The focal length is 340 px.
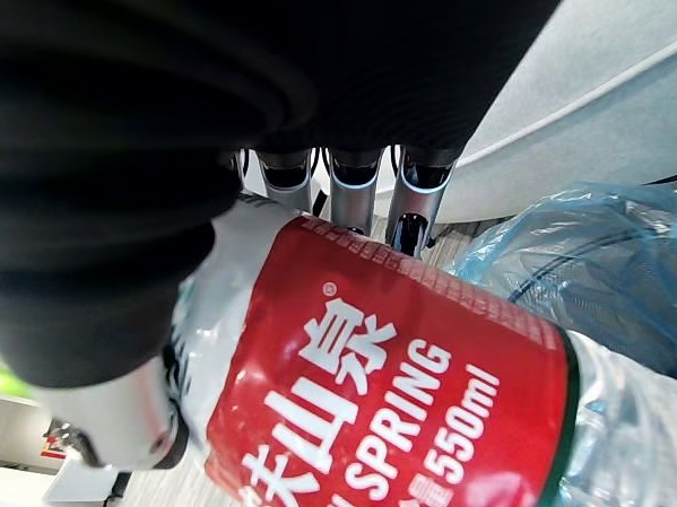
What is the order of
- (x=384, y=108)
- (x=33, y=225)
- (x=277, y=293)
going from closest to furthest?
(x=33, y=225), (x=384, y=108), (x=277, y=293)

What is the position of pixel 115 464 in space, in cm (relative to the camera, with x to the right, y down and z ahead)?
(-5.2, 5.0, 7.6)

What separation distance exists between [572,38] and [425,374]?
242 millimetres

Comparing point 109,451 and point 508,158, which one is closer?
point 109,451

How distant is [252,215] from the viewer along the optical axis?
0.099 meters

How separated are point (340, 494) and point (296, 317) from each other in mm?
40

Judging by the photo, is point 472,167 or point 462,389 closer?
point 462,389

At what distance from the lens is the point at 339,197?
0.378 feet

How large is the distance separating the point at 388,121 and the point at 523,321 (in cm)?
6.6

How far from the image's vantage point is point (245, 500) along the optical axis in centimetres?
8.0

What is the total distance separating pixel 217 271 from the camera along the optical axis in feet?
0.294

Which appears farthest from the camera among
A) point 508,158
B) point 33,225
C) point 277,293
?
point 508,158

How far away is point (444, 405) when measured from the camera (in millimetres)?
76

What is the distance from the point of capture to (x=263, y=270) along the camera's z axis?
0.090 metres

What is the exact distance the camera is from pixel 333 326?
8.3 centimetres

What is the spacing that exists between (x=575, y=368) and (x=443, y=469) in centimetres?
4.1

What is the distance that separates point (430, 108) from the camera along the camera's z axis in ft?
0.210

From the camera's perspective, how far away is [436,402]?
0.250ft

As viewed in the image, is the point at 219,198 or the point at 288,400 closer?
the point at 219,198

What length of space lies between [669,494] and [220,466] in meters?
0.101

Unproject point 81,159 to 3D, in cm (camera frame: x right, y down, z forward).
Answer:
(-3.1, -1.1, 4.1)

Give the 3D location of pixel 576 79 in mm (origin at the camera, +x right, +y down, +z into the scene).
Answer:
(156, -114, 232)

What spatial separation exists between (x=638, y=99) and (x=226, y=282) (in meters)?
0.294
